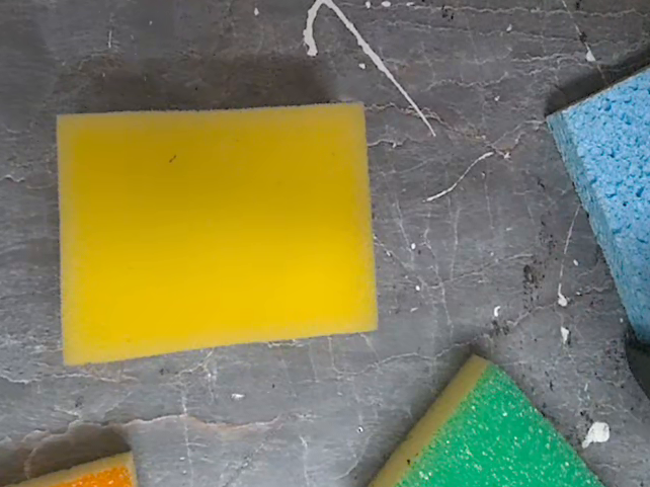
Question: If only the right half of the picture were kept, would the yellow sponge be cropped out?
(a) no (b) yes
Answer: b

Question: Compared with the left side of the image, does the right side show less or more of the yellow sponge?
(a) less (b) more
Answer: a

